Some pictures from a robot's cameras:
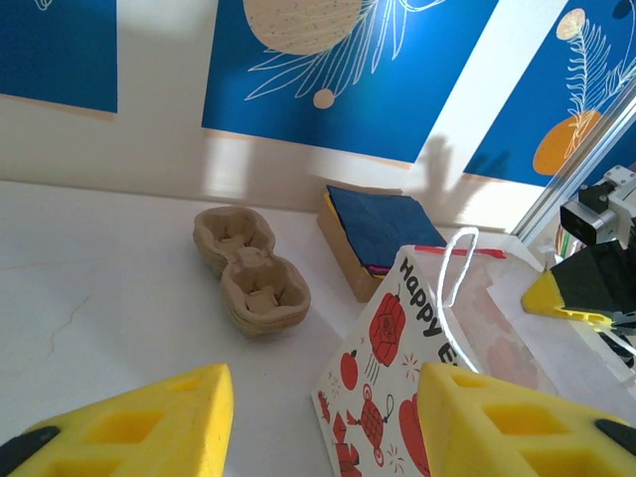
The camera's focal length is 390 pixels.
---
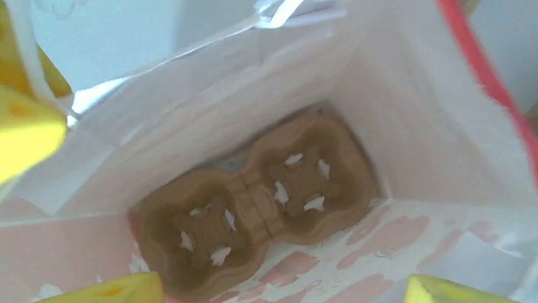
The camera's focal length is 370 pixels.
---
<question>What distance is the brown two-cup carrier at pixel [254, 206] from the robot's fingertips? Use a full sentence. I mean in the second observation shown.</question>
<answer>The gap from the gripper tips to the brown two-cup carrier at pixel [254, 206] is around 0.248 m.</answer>
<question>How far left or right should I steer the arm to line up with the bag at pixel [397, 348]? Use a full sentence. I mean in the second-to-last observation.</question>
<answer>The side offset from the fingertips to the bag at pixel [397, 348] works out to 0.059 m right.</answer>
